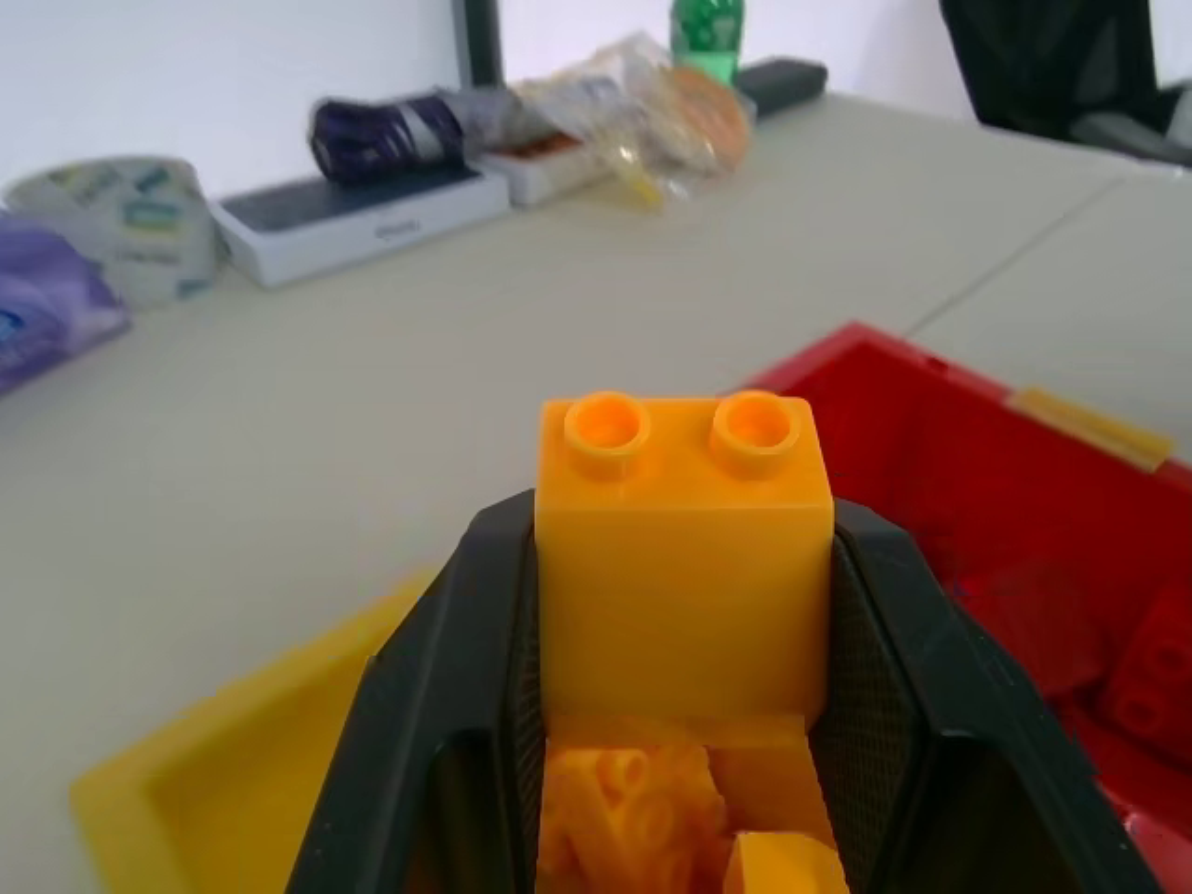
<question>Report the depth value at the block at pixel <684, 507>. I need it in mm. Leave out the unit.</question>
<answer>77</answer>
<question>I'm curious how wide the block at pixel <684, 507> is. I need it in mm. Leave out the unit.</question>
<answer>30</answer>
